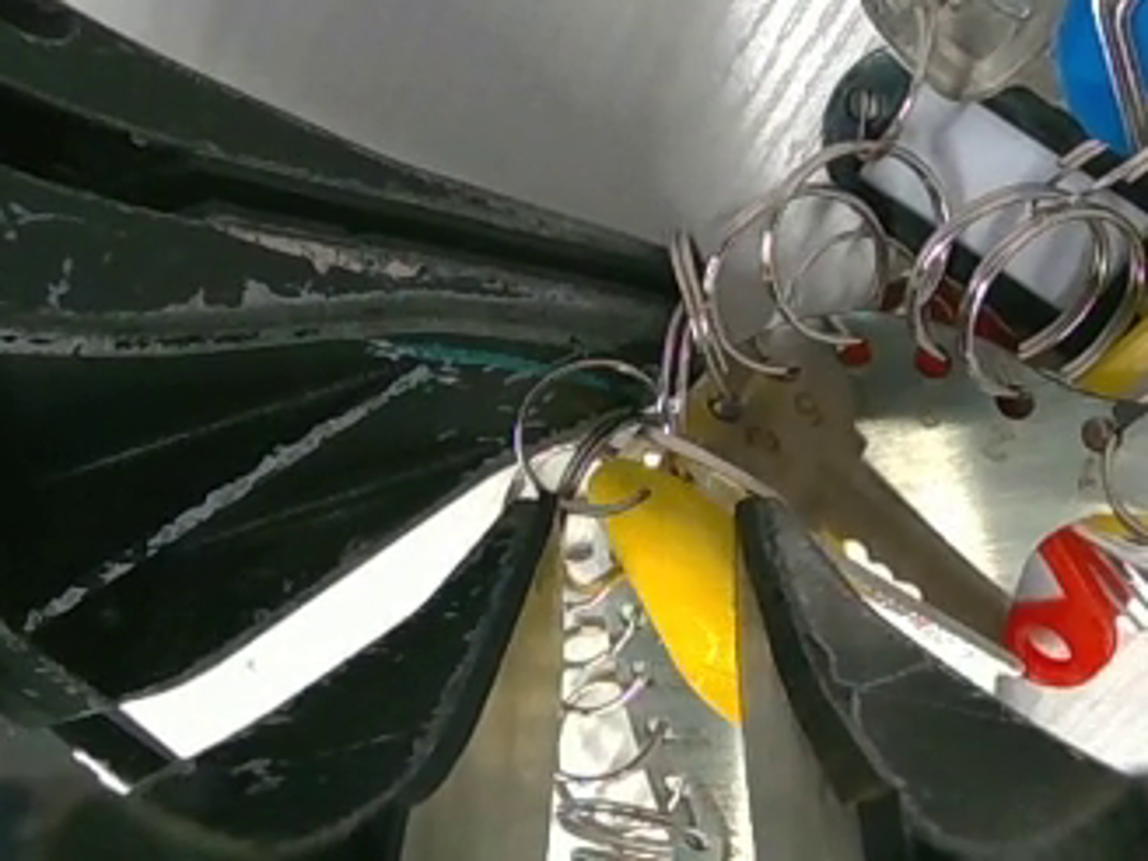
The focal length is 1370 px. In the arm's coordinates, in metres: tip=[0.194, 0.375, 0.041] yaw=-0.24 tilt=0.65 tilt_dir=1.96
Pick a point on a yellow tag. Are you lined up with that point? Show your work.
Yellow tag: pixel (677, 537)
Spot straight below the gripper: (660, 510)
Offset right in the picture ≈ 0.002 m
Offset up in the picture ≈ -0.004 m
Picture right, in the arm's axes = (cos(yaw), sin(yaw)) = (cos(-0.24), sin(-0.24)) = (0.971, -0.238)
Picture up, in the arm's axes = (-sin(yaw), cos(yaw)) = (0.238, 0.971)
Move = offset right × picture right + offset up × picture up = 0.002 × (0.971, -0.238) + (-0.004) × (0.238, 0.971) = (0.001, -0.004) m
New position = tip + move = (0.194, 0.375) + (0.001, -0.004) = (0.195, 0.371) m
Distance to move = √(0.001² + (-0.004)²) = 0.004 m
Lined up (within 0.02 m)? 0.004 < 0.02, so yes
